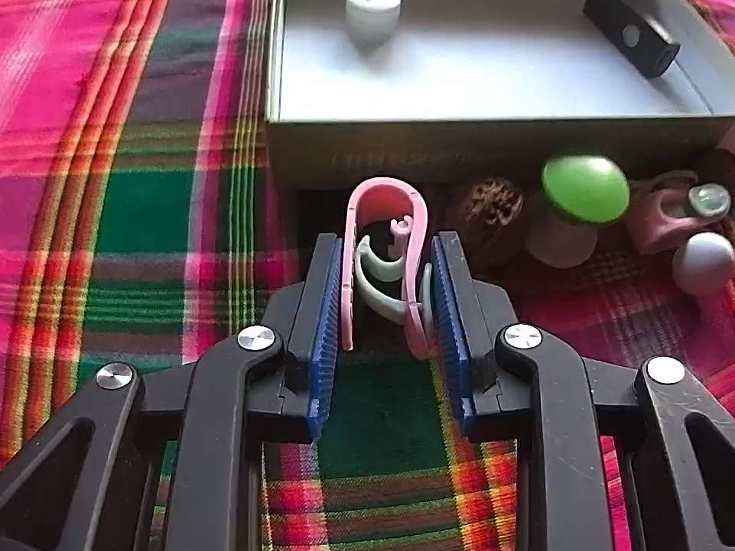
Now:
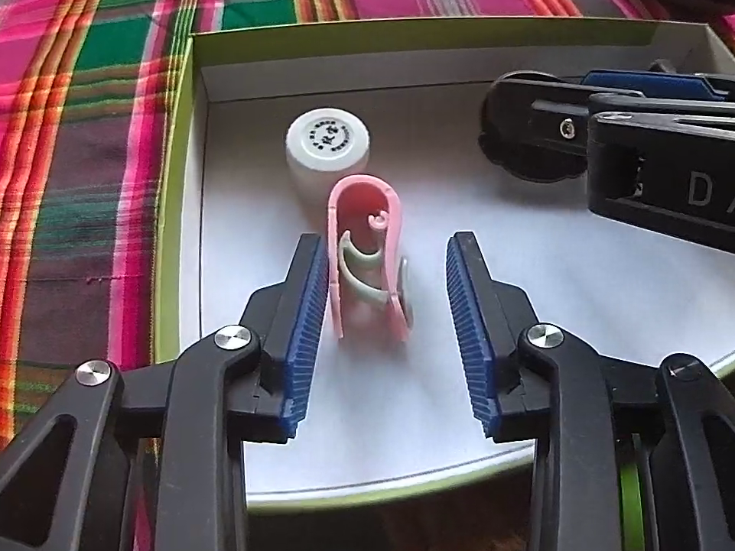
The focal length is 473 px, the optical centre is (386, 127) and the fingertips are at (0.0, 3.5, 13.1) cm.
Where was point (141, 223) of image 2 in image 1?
[237, 45]
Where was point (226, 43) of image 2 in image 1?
out of view
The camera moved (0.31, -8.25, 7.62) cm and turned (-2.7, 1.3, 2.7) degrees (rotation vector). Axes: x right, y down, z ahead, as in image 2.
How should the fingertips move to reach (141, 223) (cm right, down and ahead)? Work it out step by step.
Same point in image 1: (237, 45)
Lens distortion: too large to triangulate
Depth: about 14.6 cm
Right of the camera: about -8.5 cm
Down from the camera: about 3.3 cm
Offset = (right, down, depth) - fingertips = (-8.5, 3.3, 14.6) - (0.0, 3.5, 13.1) = (-8.5, -0.2, 1.5) cm
Between the fingers? no
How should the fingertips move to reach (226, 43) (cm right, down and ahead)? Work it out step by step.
Same point in image 1: out of view, so can't triangulate
Depth: about 16.2 cm
Right of the camera: about -5.8 cm
Down from the camera: about -3.0 cm
Offset = (right, down, depth) - fingertips = (-5.8, -3.0, 16.2) - (0.0, 3.5, 13.1) = (-5.8, -6.5, 3.1) cm
Between the fingers? no
